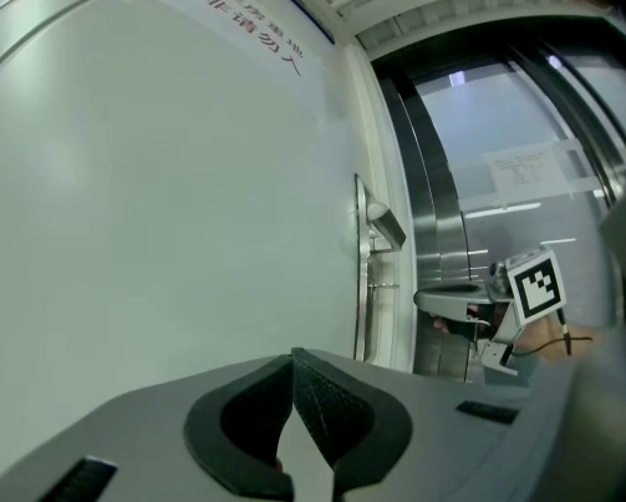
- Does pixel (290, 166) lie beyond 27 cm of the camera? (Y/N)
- N.
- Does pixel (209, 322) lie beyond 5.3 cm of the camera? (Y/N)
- Y.
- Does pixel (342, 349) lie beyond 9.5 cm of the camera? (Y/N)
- Y.
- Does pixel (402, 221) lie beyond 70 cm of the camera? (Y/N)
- N.
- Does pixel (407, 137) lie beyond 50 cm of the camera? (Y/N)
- Y.
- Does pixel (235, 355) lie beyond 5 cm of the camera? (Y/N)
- Y.
